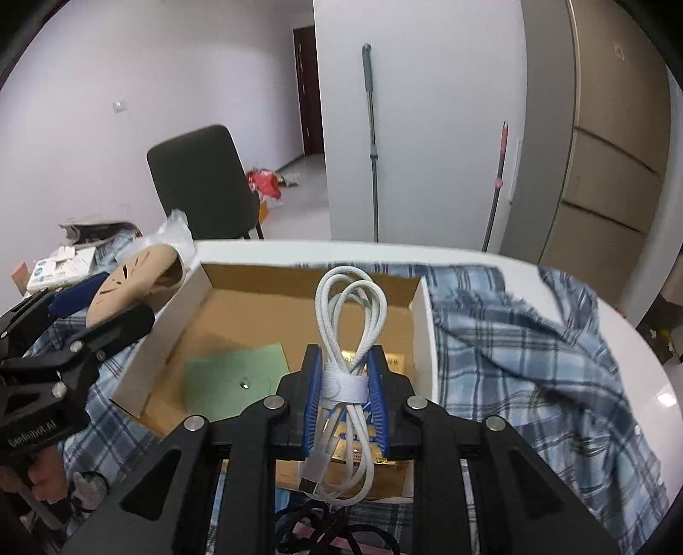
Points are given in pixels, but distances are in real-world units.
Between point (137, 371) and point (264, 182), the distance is 233.3 cm.
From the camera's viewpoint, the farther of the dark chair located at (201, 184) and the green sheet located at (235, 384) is the dark chair.
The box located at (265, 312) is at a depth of 26.0 cm.
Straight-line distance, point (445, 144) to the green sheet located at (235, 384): 121.8 cm.
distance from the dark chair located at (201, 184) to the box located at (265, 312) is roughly 84.9 cm
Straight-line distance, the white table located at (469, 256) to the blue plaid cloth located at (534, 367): 19.6 cm.
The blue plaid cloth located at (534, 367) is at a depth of 16.7 cm.
